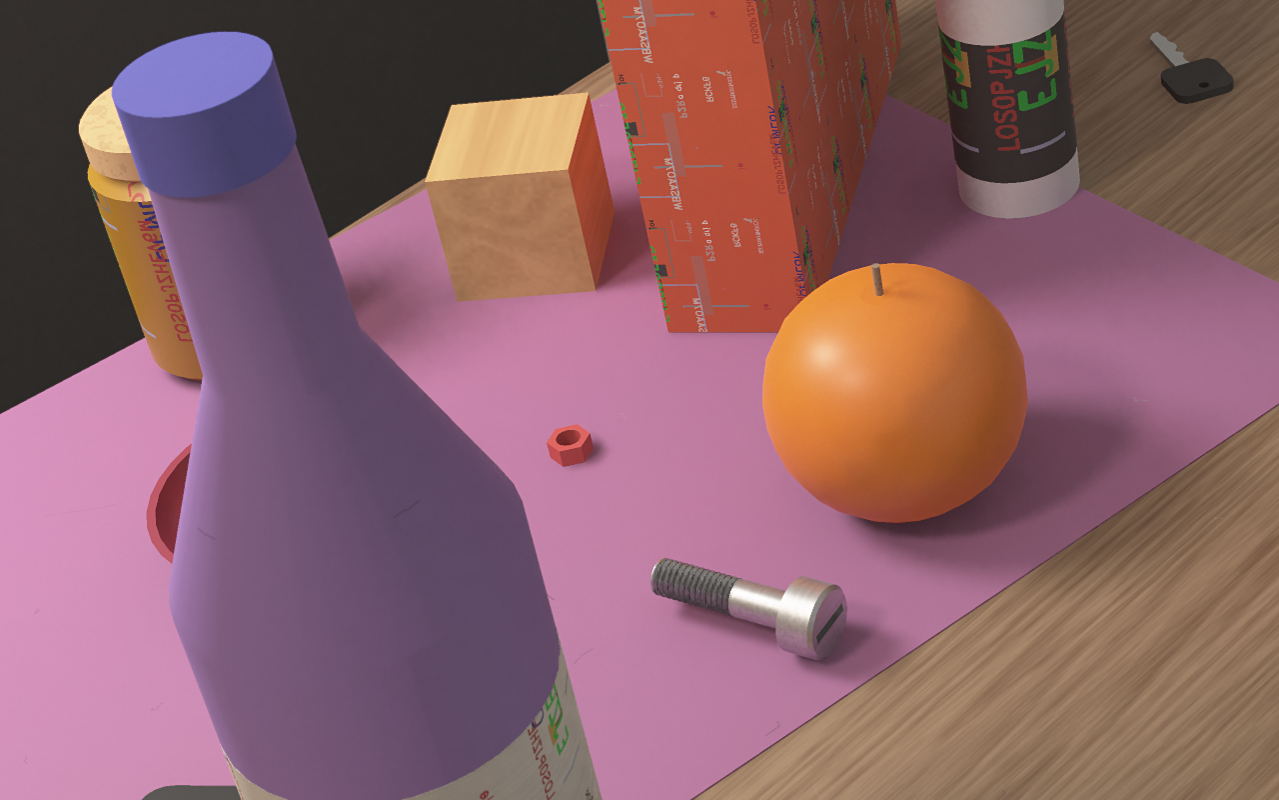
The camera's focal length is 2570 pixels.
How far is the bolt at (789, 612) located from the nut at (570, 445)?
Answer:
About 132 millimeters, straight-line.
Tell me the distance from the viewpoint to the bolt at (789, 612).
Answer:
Estimated at 744 millimeters.
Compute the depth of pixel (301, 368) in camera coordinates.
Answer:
Roughly 489 millimeters.
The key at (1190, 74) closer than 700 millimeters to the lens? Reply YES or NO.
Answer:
NO
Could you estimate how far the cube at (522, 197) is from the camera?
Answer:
I'd estimate 911 millimeters.
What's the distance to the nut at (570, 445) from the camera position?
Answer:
Around 849 millimeters.
